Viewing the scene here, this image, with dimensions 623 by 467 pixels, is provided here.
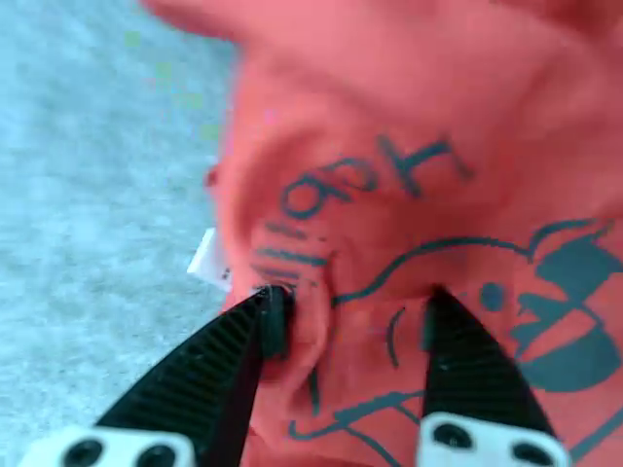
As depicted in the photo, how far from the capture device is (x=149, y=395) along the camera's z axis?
8.8 centimetres

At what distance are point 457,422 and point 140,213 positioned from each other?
0.122m

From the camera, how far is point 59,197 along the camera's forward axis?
0.156m

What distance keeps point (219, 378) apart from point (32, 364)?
142 mm

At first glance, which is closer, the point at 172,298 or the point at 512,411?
the point at 512,411

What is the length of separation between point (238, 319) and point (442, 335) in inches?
2.01

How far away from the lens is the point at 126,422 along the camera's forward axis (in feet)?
0.264

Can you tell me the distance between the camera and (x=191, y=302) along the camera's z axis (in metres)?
0.174

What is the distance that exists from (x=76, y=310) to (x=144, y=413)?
0.112 m

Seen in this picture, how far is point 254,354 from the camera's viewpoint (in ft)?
0.369

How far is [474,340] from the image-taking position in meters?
0.105

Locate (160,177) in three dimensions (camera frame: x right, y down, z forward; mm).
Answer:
(-47, -17, 151)

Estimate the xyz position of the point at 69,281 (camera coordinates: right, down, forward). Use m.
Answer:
(-0.088, 0.020, 0.171)

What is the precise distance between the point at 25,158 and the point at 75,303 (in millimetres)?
59

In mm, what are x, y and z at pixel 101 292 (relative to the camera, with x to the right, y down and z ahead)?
(-77, 25, 173)

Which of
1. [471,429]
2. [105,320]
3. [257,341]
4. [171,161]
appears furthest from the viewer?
[105,320]

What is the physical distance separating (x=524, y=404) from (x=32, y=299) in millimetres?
174

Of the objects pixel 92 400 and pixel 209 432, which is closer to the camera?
pixel 209 432

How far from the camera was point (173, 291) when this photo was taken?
6.78 inches

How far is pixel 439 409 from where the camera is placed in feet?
0.271

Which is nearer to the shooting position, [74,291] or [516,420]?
[516,420]

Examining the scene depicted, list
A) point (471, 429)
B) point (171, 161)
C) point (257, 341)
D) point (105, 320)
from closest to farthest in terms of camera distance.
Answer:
1. point (471, 429)
2. point (257, 341)
3. point (171, 161)
4. point (105, 320)

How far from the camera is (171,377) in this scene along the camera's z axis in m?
0.093
